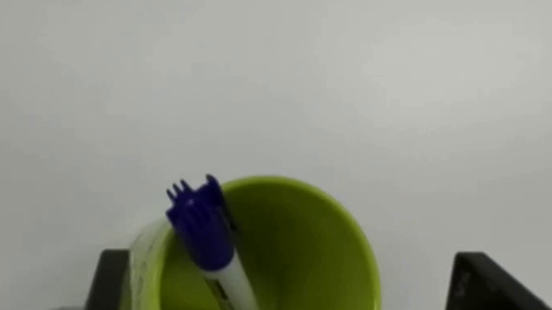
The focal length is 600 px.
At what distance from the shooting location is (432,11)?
0.378 meters

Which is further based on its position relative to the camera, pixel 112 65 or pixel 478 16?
pixel 478 16

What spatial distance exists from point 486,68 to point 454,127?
0.046 m

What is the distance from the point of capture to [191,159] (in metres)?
0.299

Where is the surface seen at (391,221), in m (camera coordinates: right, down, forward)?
(0.061, 0.037, 0.335)

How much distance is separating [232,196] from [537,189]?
0.227 m

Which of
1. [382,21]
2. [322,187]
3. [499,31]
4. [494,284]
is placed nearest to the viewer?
[494,284]

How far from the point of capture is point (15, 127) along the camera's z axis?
0.269 m

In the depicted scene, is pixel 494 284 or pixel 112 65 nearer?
pixel 494 284

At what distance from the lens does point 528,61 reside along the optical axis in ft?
1.303

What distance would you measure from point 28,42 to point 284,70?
13.4cm

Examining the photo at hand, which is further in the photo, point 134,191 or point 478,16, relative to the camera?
point 478,16

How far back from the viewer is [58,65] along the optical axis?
0.284 meters

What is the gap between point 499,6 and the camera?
1.307 ft

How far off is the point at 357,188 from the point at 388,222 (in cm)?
2.5

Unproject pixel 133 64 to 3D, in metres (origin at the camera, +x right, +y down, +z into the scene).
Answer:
(-0.072, -0.046, 0.299)

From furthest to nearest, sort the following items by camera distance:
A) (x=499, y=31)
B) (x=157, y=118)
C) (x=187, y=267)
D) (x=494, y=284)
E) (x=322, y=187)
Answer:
(x=499, y=31) → (x=322, y=187) → (x=157, y=118) → (x=187, y=267) → (x=494, y=284)

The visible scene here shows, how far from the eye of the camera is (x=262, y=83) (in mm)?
324

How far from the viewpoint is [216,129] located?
1.011 feet

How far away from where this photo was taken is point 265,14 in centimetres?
33.5

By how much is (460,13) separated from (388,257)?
15.8 centimetres

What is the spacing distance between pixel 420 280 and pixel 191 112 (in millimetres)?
152

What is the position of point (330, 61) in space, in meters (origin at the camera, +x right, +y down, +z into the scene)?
(0.029, -0.051, 0.344)
